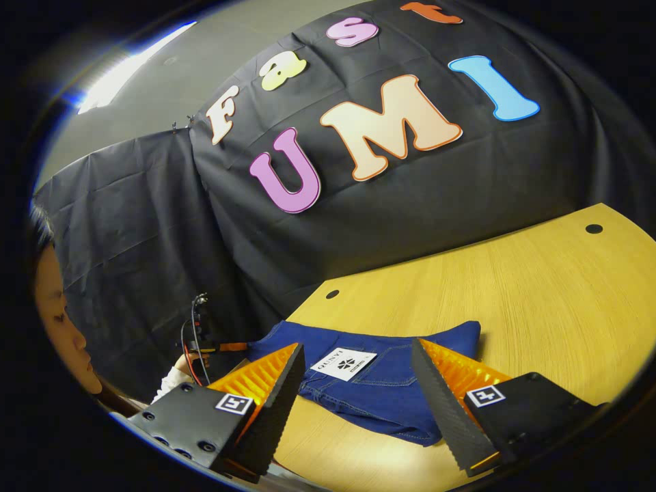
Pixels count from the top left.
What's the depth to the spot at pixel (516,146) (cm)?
37.0 centimetres
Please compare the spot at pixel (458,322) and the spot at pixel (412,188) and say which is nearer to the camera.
the spot at pixel (458,322)
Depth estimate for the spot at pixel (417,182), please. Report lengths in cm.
59.6 centimetres
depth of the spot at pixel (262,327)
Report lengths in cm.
137.5 centimetres
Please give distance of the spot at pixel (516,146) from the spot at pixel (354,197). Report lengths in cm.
55.4 centimetres
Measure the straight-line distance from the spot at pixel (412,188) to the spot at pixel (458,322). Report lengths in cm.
45.3 centimetres
